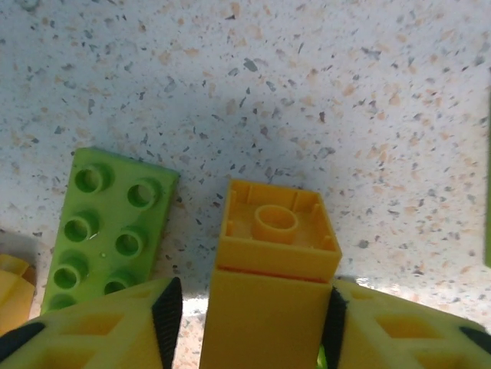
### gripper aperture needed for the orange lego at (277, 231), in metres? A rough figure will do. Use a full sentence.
The physical width of the orange lego at (277, 231) comes out to 0.03 m.

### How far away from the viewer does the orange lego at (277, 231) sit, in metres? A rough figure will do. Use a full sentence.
The depth of the orange lego at (277, 231) is 0.08 m.

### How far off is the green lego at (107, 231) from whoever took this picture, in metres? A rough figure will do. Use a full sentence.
Along the camera's viewing axis, the green lego at (107, 231) is 0.10 m out.

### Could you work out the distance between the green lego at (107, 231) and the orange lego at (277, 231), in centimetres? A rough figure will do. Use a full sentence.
Measured in 3D, the distance from the green lego at (107, 231) to the orange lego at (277, 231) is 6 cm.

